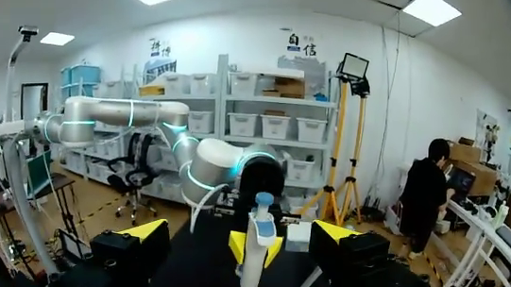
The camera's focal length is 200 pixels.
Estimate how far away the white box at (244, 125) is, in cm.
195.4
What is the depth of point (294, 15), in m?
2.05
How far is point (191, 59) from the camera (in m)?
2.44
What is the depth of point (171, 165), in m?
2.23
